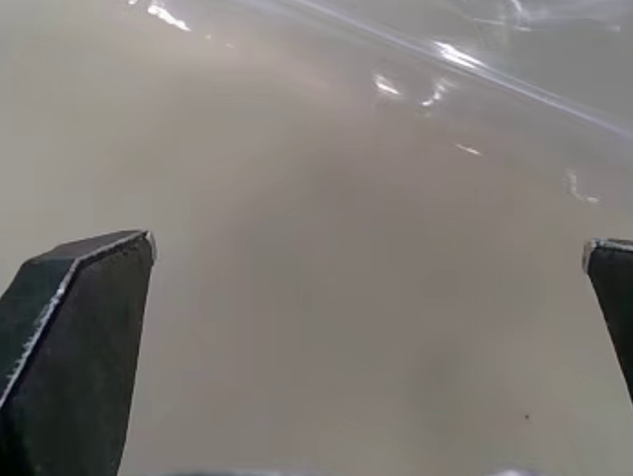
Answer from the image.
**Question:** Is the surface at column 289, row 59 more in the foreground than the surface at column 127, row 248? Return a boolean.
**Answer:** false

**Question:** At what distance from the camera does the surface at column 0, row 389 appear? A rough figure will do. Answer in a sentence.
**Answer:** The surface at column 0, row 389 sits about 0.06 metres away.

**Question:** farther from camera: the surface at column 66, row 368 or the surface at column 171, row 54? Tell me briefly.
**Answer:** Farther: the surface at column 171, row 54

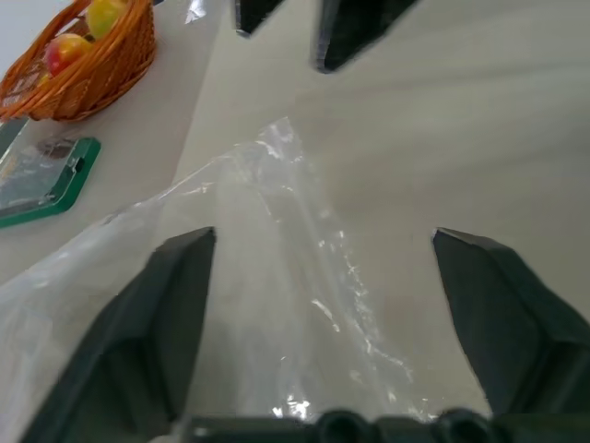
**Question:** Is the surface at column 455, row 242 more in the foreground than the surface at column 347, row 337? Return a boolean.
**Answer:** true

**Question:** At what distance from the camera does the surface at column 369, row 371 appear? A rough figure will do. Answer in a sentence.
**Answer:** The surface at column 369, row 371 sits about 0.15 metres away.

**Question:** farther from camera: the surface at column 488, row 285 or the surface at column 69, row 90? Tell me briefly.
**Answer:** Farther: the surface at column 69, row 90

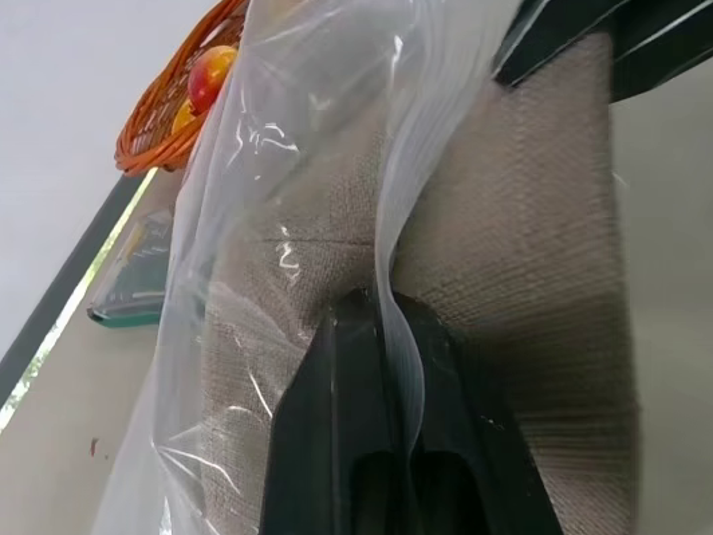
**Question:** Is the surface at column 374, row 153 more in the foreground than the surface at column 212, row 54? Return a boolean.
**Answer:** true

**Question:** At what distance from the camera does the surface at column 354, row 191 appear? A rough figure will do. Answer in a sentence.
**Answer:** The surface at column 354, row 191 sits about 0.11 metres away.

**Question:** farther from camera: the surface at column 516, row 93 or the surface at column 450, row 401? Tell me briefly.
**Answer:** Farther: the surface at column 516, row 93

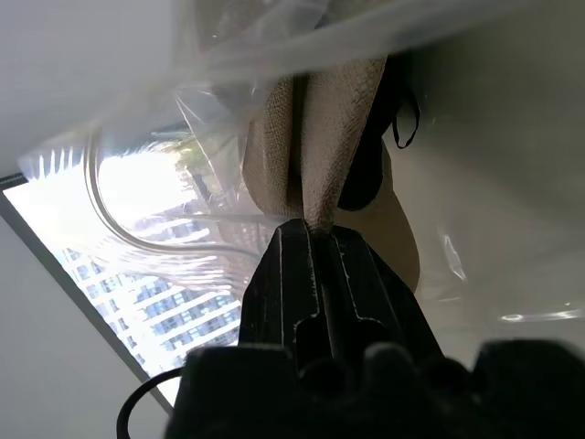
**Question:** At what distance from the camera does the surface at column 292, row 247 appear? A rough figure will do. Answer in a sentence.
**Answer:** The surface at column 292, row 247 sits about 0.08 metres away.

**Question:** farther from camera: the surface at column 324, row 198 or the surface at column 384, row 353? Tell me briefly.
**Answer:** Farther: the surface at column 324, row 198

